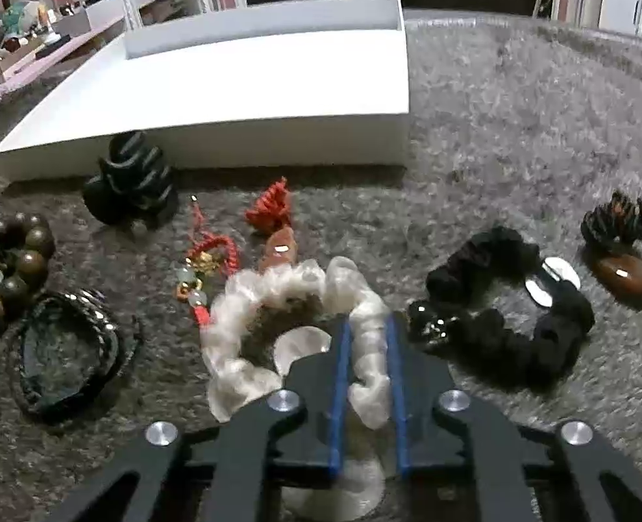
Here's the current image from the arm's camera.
Operator: I'd like the distance from the camera to point (465, 298).
Robot: ~14.5 cm
Operator: delta depth point (214, 97) vs point (78, 372)?
Robot: ~14.1 cm
Operator: Determine whether point (410, 226) is positioned at a distance of less than 10 cm from the camera. Reply YES or NO.
Robot: NO
Operator: Tell me: point (227, 307) or point (406, 250), which is nearer the camera?
Robot: Point (227, 307)
Operator: Using depth, how far is point (410, 226) from point (214, 97)?
Robot: ~20.4 cm
Operator: Point (430, 313) is how far from the camera?
Robot: ~14.0 cm
